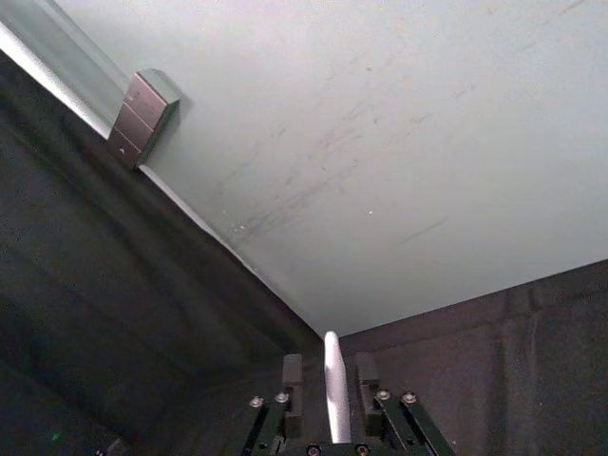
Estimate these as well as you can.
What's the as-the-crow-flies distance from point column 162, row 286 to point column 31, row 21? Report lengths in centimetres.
Just about 66.7cm.
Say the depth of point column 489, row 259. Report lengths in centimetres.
The depth is 71.6cm.
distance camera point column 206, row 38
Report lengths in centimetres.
Roughly 68.5cm from the viewpoint.
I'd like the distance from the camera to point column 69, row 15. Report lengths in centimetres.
77.8cm, roughly.
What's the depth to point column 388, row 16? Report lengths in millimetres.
I'd estimate 545mm.
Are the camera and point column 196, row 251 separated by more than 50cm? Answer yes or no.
Yes.
